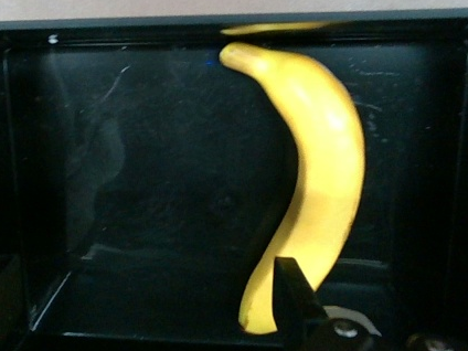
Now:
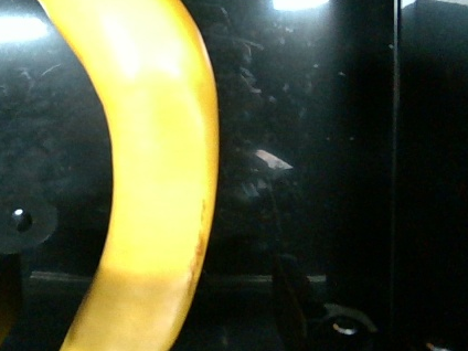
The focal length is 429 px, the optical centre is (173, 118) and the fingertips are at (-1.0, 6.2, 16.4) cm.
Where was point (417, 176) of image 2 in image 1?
out of view
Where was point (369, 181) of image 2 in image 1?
[440, 191]
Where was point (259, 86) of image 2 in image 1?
[377, 133]
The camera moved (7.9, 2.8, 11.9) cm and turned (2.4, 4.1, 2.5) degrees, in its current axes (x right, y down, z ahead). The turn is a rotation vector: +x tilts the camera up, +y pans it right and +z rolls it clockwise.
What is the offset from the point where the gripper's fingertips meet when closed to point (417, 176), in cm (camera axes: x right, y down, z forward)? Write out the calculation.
Same point in image 1: out of view, so can't triangulate
Depth by eye: about 15.2 cm
Right of the camera = (x - centre x) * depth / focal length = (417 - 173) * 15.2 / 429 = 8.6 cm
Down from the camera = (y - centre y) * depth / focal length = (176 - 118) * 15.2 / 429 = 2.1 cm
From the fingertips = (right, down, depth) - fingertips = (8.6, 2.1, 15.2) - (-1.0, 6.2, 16.4) = (9.6, -4.1, -1.2) cm
Would the fingertips close on that exact spot? no
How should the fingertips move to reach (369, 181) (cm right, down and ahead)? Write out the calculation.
Same point in image 1: (440, 191)
Lens distortion: small, but the shift is too small to rely on once the turn is undone
Depth by eye: about 16.3 cm
Right of the camera = (x - centre x) * depth / focal length = (369 - 173) * 16.3 / 429 = 7.4 cm
Down from the camera = (y - centre y) * depth / focal length = (181 - 118) * 16.3 / 429 = 2.4 cm
From the fingertips = (right, down, depth) - fingertips = (7.4, 2.4, 16.3) - (-1.0, 6.2, 16.4) = (8.4, -3.8, -0.1) cm
Would the fingertips close on that exact spot? no
